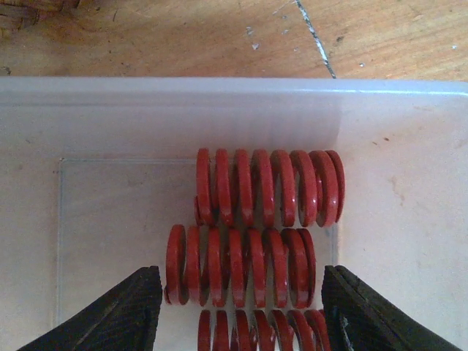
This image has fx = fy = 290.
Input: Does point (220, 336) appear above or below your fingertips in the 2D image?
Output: Below.
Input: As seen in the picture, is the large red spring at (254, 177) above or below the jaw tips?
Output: Above.
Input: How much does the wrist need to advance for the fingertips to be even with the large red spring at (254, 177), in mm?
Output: 26mm.
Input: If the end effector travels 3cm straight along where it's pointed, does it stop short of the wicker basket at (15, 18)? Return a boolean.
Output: True
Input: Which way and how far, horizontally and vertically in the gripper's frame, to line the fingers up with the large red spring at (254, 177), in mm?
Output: 5mm to the right, then 26mm up.
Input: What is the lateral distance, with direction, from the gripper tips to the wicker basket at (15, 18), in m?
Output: 0.094m to the left.
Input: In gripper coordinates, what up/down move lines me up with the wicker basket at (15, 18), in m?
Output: 0.081m up.
